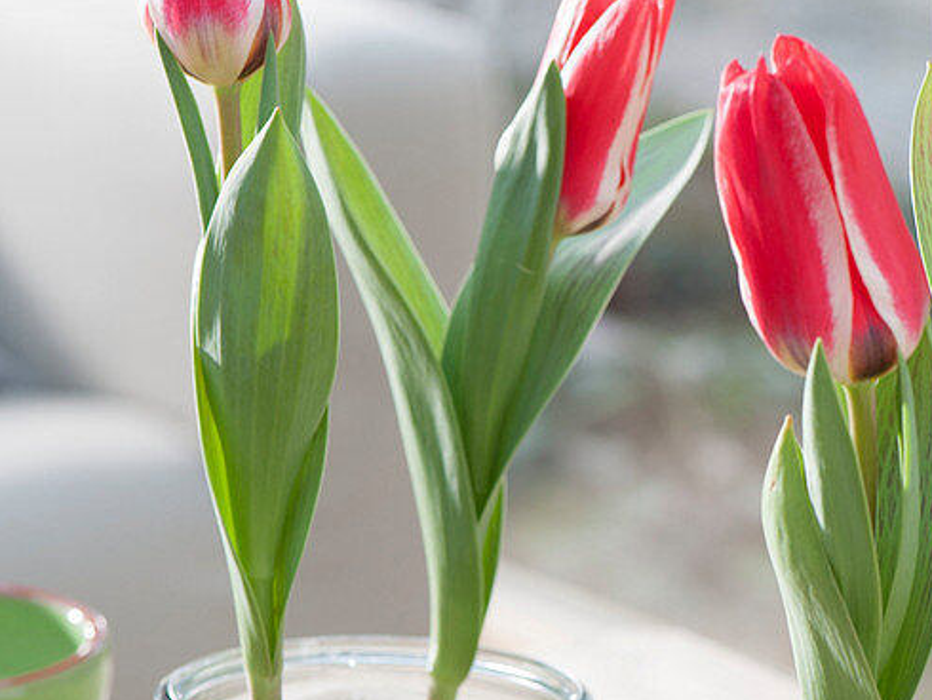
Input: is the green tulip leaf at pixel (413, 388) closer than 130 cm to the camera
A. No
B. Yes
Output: B. Yes
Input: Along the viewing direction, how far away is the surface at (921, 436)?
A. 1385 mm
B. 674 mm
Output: B. 674 mm
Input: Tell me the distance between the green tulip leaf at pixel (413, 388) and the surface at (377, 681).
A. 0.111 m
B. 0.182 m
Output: A. 0.111 m
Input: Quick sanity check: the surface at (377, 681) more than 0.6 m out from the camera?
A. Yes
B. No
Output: A. Yes
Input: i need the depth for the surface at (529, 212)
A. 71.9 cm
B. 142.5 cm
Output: A. 71.9 cm
